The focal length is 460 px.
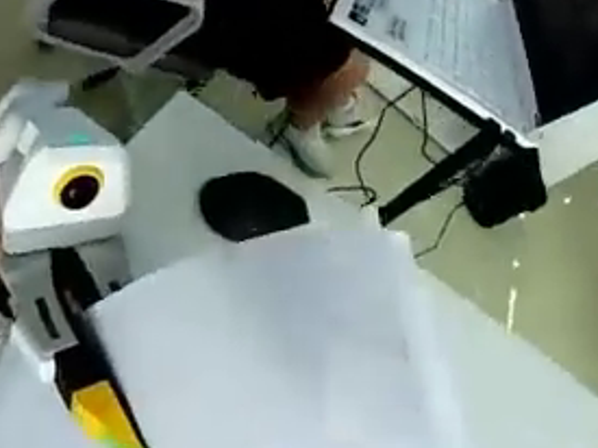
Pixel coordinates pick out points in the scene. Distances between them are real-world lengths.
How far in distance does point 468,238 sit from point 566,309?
754mm

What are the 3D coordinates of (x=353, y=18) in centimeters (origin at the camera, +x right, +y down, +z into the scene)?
(3.9, -18.9, 39.1)

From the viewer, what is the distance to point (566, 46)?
0.441 metres

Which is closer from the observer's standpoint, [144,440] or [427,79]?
[144,440]

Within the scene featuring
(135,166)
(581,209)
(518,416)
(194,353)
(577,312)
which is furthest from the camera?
(581,209)

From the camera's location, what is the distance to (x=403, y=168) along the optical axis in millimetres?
1739

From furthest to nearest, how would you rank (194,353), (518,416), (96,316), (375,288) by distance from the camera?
(518,416), (96,316), (194,353), (375,288)

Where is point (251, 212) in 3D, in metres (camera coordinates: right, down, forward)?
(-0.041, -0.010, 0.389)

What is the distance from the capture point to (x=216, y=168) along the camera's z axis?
0.413m

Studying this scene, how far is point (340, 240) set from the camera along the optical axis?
164 mm

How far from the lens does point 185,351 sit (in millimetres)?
185

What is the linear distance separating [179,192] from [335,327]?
0.857 ft

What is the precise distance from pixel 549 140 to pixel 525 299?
0.759 meters

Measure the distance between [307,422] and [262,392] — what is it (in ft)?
0.070

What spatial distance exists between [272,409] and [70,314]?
133 mm

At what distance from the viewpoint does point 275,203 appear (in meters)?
0.400

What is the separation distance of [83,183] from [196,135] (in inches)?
8.27

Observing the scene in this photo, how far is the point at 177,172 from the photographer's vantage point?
392 mm

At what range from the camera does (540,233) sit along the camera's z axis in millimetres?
2216

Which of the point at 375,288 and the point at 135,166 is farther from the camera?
the point at 135,166

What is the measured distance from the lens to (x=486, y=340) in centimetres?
48.1

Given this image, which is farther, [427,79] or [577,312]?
[577,312]

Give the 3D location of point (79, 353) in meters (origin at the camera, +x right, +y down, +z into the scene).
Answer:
(-0.115, 0.059, 0.207)
